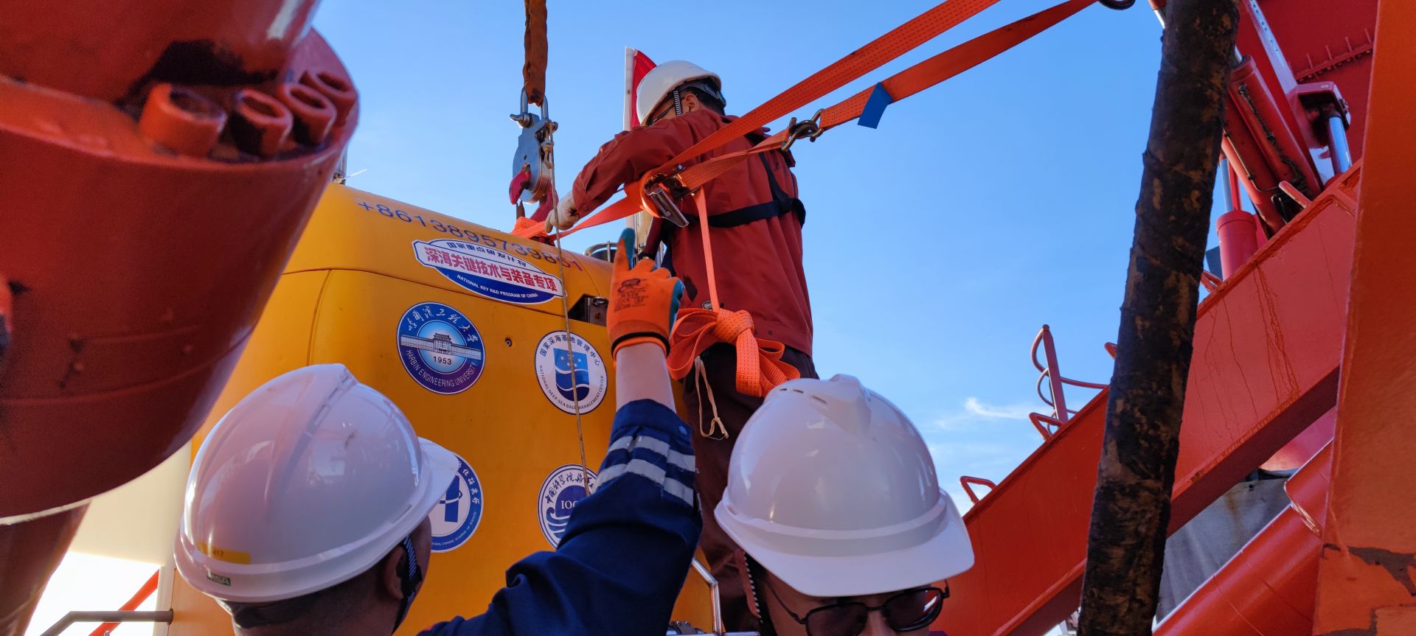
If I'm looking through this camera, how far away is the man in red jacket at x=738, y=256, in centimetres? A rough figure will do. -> 318 centimetres
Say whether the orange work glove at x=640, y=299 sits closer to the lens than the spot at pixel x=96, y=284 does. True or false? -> false
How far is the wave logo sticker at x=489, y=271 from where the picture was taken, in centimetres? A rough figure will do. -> 312 centimetres
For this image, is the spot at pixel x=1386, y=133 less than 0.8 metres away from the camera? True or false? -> false
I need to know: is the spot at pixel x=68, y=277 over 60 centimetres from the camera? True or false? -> true
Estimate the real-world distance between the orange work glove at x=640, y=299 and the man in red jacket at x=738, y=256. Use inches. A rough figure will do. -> 38 inches
